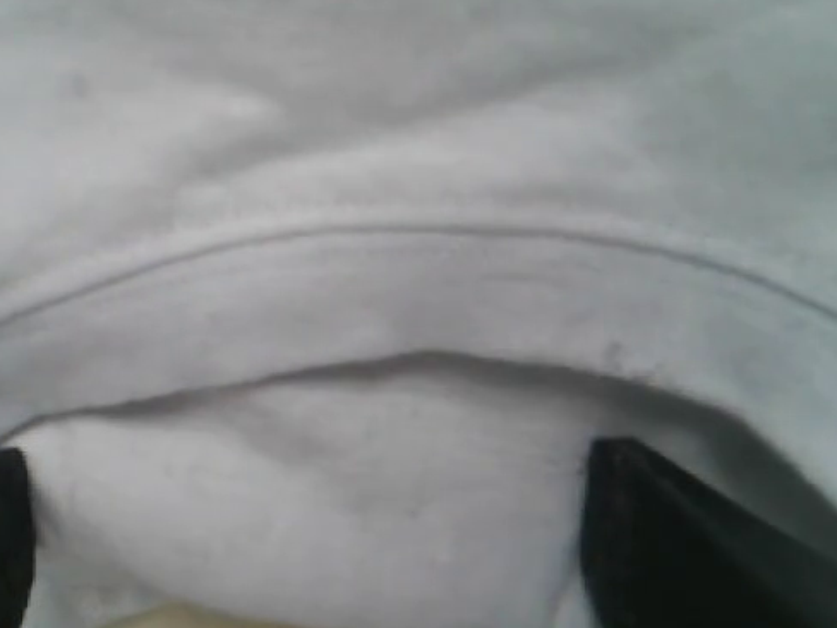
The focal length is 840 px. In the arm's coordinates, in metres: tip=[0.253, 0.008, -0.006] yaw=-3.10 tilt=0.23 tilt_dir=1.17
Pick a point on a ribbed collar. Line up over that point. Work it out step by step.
Ribbed collar: at (319, 294)
Going straight down, the gripper lands at: (310, 506)
Gap right in the picture: about 0.000 m
Gap up in the picture: about 0.033 m
Picture right, in the arm's axes = (cos(yaw), sin(yaw)) = (cos(-3.10), sin(-3.10)) = (-0.999, -0.042)
Picture up, in the arm's axes = (-sin(yaw), cos(yaw)) = (0.042, -0.999)
Move = gap right * picture right + gap up * picture up = 0.000 * (-0.999, -0.042) + 0.033 * (0.042, -0.999) = (0.001, -0.033) m
Goal = tip + move = (0.253, 0.008) + (0.001, -0.033) = (0.254, -0.025) m
Distance to move = sqrt(0.001^2 + (-0.033)^2) = 0.033 m
Lined up to begin with (within 0.02 m)? 0.033 >= 0.02, so no
